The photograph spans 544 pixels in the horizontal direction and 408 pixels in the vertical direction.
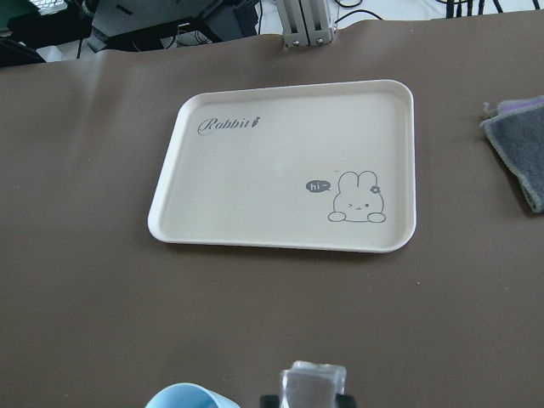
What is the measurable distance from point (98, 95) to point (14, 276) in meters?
0.298

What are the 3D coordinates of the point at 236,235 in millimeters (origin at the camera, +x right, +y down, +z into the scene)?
(-41, 37, 449)

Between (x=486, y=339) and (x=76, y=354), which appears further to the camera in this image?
(x=76, y=354)

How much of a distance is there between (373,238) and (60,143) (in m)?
0.489

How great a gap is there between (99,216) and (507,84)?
0.521 meters

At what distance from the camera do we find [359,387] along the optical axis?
0.349m

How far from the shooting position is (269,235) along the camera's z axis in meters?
0.438

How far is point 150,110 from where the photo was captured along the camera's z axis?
0.580m

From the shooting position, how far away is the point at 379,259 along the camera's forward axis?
39.5cm

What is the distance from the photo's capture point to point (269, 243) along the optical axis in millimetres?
427

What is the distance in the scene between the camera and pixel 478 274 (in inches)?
14.33

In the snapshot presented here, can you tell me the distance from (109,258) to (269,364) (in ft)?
0.784

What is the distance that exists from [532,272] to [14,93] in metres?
0.815

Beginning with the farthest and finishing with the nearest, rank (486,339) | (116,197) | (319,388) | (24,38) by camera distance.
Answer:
(24,38)
(116,197)
(486,339)
(319,388)

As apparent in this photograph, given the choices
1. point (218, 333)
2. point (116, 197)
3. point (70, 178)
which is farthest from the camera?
point (70, 178)

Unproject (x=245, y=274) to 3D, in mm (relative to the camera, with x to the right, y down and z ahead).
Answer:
(-30, 77, 426)

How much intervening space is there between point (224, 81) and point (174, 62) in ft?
0.348

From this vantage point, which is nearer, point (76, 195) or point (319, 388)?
point (319, 388)

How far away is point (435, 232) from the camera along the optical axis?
0.392 metres

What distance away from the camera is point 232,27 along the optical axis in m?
0.656

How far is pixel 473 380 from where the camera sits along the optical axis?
1.079 ft

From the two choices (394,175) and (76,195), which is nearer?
(394,175)

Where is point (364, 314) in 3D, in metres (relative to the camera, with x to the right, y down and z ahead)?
(0.087, 0.107, 0.376)
